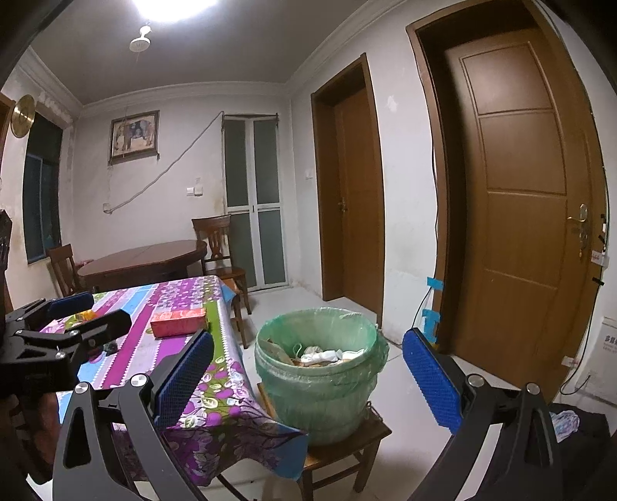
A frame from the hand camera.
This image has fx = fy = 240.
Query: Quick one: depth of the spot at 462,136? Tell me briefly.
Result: Estimated at 3.3 feet.
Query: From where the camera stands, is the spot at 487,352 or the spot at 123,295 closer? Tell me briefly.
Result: That would be the spot at 123,295.
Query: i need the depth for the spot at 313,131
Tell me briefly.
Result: 6.8 feet.
